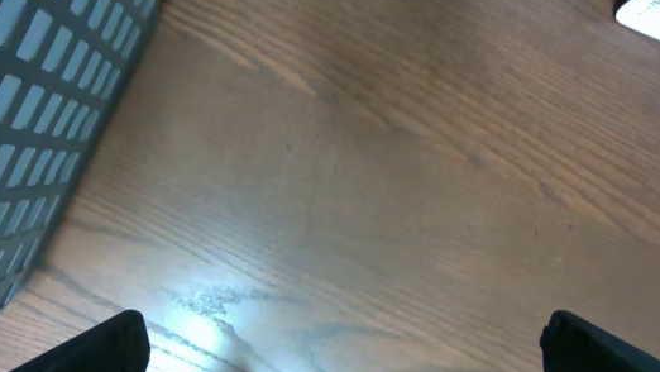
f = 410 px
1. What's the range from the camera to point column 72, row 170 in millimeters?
343 mm.
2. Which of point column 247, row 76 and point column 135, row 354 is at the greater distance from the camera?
Point column 247, row 76.
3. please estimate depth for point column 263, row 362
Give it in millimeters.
385 mm.
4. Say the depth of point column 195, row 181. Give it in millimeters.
385 mm.
